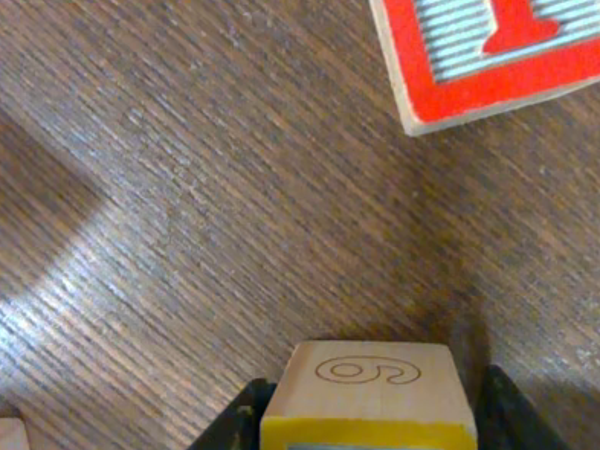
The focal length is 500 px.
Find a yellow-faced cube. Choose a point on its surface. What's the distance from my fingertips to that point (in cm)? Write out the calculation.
Where the fingertips would meet: at (357, 405), depth ≈ 9.5 cm
Yellow-faced cube: at (367, 426), depth ≈ 6.9 cm
Forward = object depth − fingertip depth = 6.9 − 9.5 = -2.6 cm
Right of the fingertips ≈ 0.2 cm
Down from the fingertips ≈ -0.6 cm
Distance = √(forward² + right² + down²) = √((-2.6)² + 0.2² + (-0.6)²) = 2.7 cm
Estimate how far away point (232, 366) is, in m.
0.102
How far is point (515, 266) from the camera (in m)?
0.097
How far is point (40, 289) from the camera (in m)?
0.102
